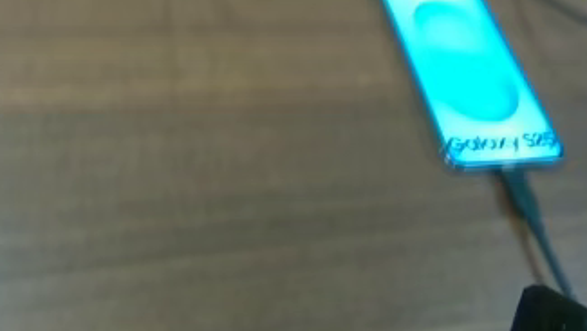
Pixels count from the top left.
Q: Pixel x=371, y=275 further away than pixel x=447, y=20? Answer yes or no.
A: No
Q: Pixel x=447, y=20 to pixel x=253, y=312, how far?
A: From pixel x=447, y=20 to pixel x=253, y=312 it is 221 mm.
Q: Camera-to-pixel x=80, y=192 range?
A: Looking through the camera, pixel x=80, y=192 is about 259 mm away.
